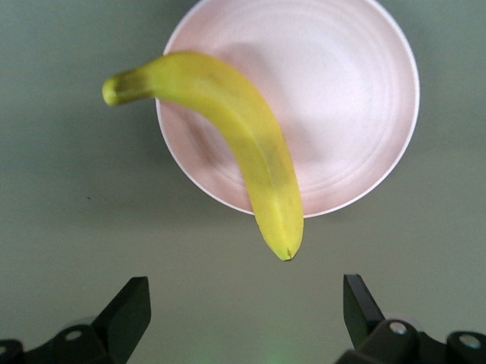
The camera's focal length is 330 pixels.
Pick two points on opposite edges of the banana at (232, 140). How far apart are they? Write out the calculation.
Real size ≈ 15.6 cm
Edges: (147, 64), (301, 202)
Size in pixels = √((301 - 147)² + (202 - 64)²) = 207 px
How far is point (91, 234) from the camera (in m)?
0.357
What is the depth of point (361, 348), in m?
0.093
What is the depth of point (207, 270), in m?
0.372
